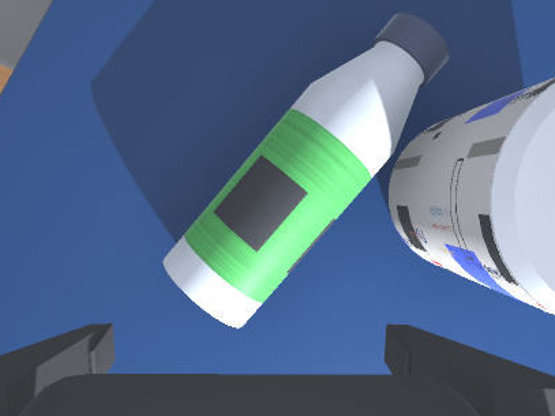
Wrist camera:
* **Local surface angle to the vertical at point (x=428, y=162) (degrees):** 0°
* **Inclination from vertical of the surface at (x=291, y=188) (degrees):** 87°
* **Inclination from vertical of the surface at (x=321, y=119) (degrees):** 64°
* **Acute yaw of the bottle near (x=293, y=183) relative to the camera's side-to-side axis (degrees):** 49°
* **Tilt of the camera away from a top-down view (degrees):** 3°
